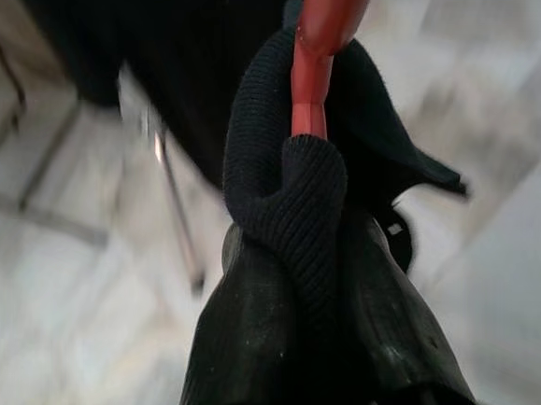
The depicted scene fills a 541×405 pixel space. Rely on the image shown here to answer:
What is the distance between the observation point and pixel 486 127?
849 mm

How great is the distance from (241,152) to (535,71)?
3.492ft

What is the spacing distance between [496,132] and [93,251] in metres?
1.009

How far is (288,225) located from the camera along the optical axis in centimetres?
6.2

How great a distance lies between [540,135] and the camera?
80.8 centimetres

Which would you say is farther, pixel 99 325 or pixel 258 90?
pixel 99 325

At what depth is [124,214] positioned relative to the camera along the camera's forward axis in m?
1.018

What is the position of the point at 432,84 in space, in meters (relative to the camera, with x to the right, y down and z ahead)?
(0.407, -0.298, 0.951)

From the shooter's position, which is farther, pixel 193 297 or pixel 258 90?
pixel 193 297

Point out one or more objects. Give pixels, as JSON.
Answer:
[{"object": "knitted collar", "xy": [274, 168]}, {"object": "red hanger", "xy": [316, 37]}]

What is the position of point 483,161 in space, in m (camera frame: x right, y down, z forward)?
(0.460, -0.088, 0.812)

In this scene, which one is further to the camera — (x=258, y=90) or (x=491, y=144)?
(x=491, y=144)

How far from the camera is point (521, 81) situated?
34.67 inches

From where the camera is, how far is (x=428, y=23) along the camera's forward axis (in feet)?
3.532

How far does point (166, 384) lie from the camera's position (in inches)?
30.20

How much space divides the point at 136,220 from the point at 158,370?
38.4 centimetres

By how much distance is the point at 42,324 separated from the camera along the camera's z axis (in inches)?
35.82

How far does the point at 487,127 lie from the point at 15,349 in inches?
47.53
